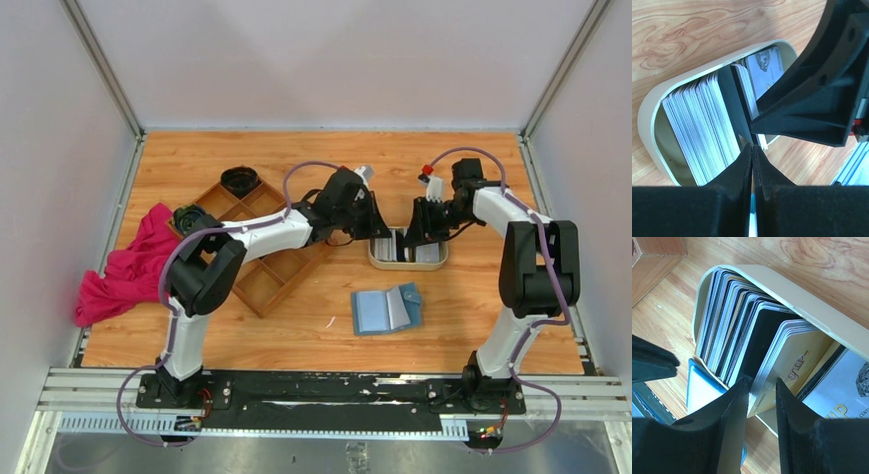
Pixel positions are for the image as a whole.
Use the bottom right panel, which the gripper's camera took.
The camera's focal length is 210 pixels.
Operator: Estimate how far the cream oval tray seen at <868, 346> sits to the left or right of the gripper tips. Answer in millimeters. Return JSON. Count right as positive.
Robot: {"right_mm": 59}
